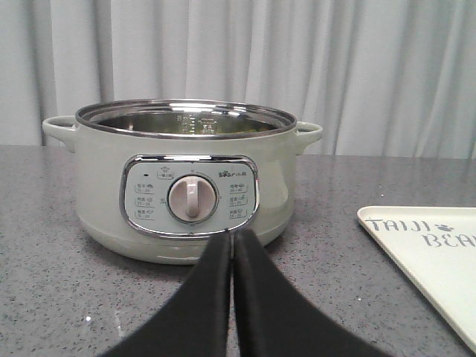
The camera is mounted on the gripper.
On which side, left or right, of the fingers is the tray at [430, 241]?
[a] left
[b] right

b

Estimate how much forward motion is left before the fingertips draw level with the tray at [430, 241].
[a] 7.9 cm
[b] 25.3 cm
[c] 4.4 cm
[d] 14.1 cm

b

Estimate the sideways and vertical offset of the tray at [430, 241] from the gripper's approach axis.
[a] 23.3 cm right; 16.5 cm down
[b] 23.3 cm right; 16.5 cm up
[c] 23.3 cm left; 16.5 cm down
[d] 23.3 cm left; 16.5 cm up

a

